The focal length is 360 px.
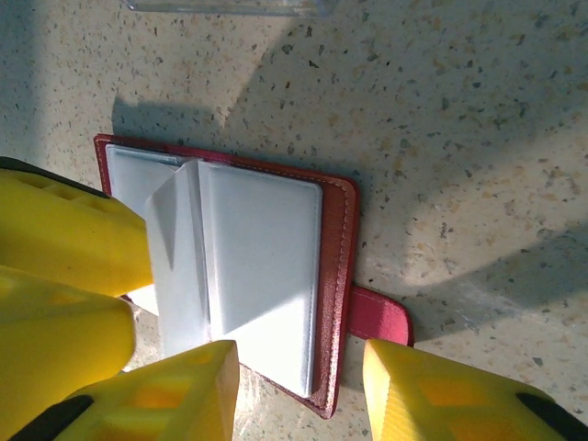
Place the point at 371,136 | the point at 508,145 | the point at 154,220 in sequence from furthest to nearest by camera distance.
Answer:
the point at 154,220 → the point at 371,136 → the point at 508,145

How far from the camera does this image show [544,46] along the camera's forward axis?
8.5 cm

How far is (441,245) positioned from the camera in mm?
113

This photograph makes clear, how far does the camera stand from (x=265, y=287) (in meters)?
0.149

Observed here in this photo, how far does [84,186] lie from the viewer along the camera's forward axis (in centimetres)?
13.8

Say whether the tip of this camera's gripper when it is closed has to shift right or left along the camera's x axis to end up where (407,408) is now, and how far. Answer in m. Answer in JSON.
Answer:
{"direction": "right", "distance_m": 0.017}

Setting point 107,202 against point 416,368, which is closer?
point 416,368

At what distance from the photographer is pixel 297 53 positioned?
122mm

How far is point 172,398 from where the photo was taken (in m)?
0.070

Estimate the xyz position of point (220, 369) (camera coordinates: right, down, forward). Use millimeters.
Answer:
(-15, 30, 74)

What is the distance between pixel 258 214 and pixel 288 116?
0.127ft

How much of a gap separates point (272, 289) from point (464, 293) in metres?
0.072

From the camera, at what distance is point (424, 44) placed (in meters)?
0.100

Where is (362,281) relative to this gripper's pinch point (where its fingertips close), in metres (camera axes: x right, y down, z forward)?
(0.023, -0.013, 0.040)

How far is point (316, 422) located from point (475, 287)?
0.105 meters

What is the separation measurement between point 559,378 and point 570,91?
80 millimetres

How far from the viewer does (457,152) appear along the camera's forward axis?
0.336 ft

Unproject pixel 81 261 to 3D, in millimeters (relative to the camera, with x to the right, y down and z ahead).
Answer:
(-74, 13, 123)

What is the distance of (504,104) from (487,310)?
61mm

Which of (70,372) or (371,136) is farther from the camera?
(371,136)

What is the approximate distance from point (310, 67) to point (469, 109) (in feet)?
0.173

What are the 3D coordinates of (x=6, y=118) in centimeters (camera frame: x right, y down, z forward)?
(-22.1, -8.1, 27.3)

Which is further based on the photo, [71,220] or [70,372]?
[71,220]

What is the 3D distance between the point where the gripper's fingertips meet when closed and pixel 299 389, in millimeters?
76

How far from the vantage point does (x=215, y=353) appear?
0.081 meters

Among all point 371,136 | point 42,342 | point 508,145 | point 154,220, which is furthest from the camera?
point 154,220

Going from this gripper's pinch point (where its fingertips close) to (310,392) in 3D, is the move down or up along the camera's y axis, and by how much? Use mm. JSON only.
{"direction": "down", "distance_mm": 40}
